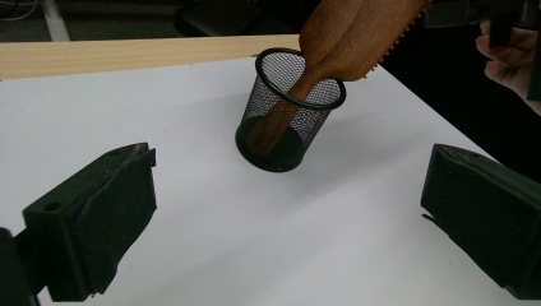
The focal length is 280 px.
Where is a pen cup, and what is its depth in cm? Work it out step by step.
Location: (278, 61)
Opposite edges: (252, 91), (314, 135)
Apparent size = √((314 − 252)² + (135 − 91)²) = 76 px
True size ≈ 7.3 cm
Depth = focal length × true size / apparent size = 280 × 7.3 / 76 = 26.9 cm
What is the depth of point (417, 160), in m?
0.401
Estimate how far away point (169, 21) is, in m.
1.682
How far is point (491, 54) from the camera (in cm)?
27.0
